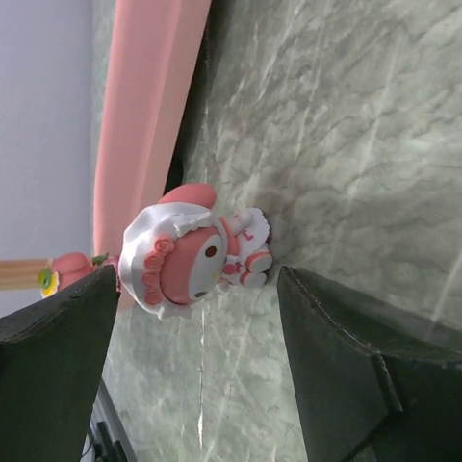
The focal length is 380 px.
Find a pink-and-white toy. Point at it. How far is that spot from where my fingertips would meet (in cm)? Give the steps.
Where the fingertips would meet: at (196, 275), depth ≈ 14.9 cm
Pink-and-white toy: at (182, 250), depth ≈ 13.9 cm
Ahead = object depth − fingertip depth = 13.9 − 14.9 = -1.0 cm
Right of the fingertips ≈ -0.5 cm
Down from the fingertips ≈ -1.0 cm
Total distance = √(ahead² + right² + down²) = √((-1.0)² + (-0.5)² + (-1.0)²) = 1.5 cm
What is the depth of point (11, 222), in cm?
65.6
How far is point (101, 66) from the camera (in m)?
0.58
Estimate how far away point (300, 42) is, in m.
0.15
